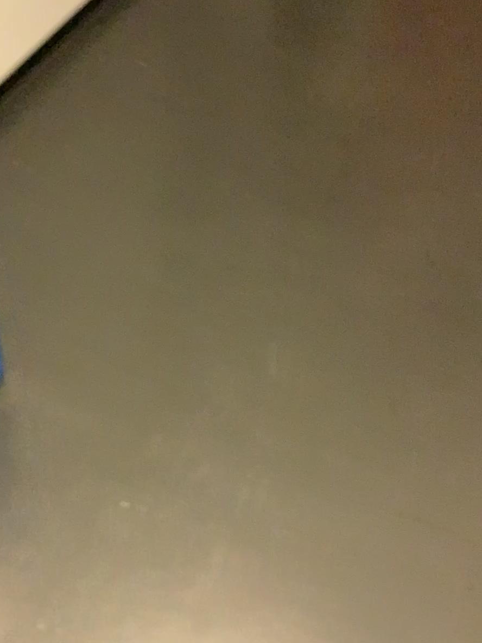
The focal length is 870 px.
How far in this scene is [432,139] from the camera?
247 cm

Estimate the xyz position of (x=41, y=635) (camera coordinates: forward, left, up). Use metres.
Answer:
(1.34, 0.31, -0.49)

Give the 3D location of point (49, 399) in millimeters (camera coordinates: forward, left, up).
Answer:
(1674, 372, -152)

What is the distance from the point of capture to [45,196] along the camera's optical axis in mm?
2124

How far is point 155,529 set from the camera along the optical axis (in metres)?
1.50

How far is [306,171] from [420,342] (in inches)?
25.4

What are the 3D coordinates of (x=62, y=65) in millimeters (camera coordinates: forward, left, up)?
(2586, 539, 769)

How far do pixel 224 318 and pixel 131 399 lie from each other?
0.30 metres

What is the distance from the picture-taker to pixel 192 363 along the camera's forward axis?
178 cm

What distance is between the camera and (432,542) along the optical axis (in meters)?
1.53

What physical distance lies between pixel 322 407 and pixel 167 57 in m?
1.41

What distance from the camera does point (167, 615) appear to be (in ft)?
4.57

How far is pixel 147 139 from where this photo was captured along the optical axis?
234 centimetres

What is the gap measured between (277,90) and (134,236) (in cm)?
80

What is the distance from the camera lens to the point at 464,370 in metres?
1.83

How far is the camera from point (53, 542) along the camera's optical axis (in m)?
1.46
